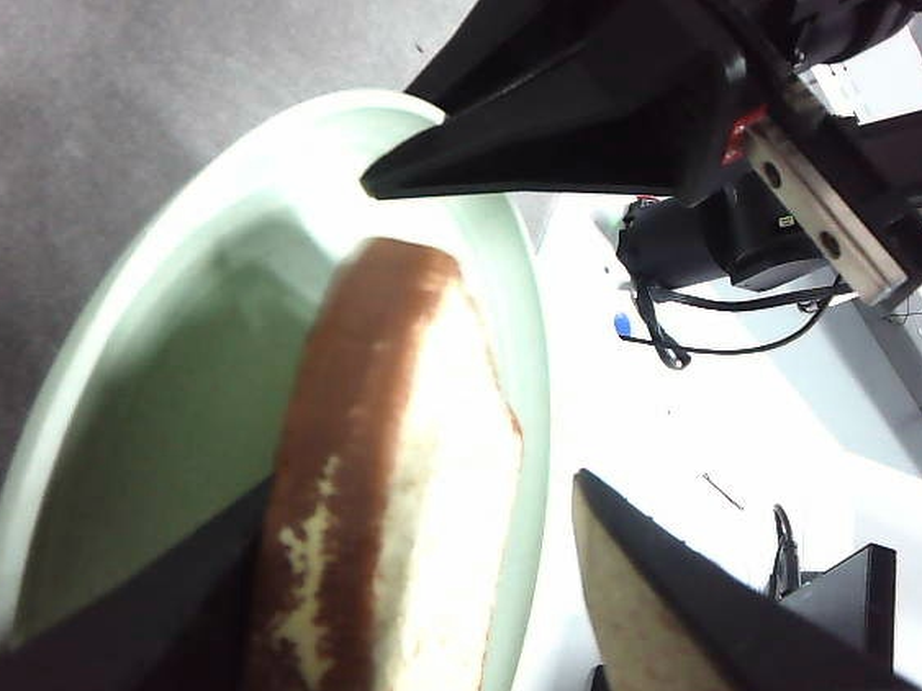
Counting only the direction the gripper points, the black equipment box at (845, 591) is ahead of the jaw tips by 7.3 in.
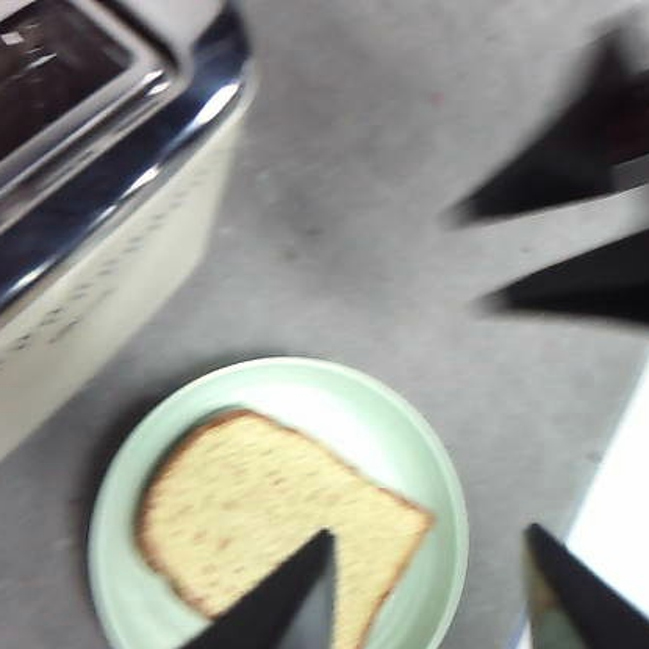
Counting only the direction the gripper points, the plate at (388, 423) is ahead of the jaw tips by 12.1 in.
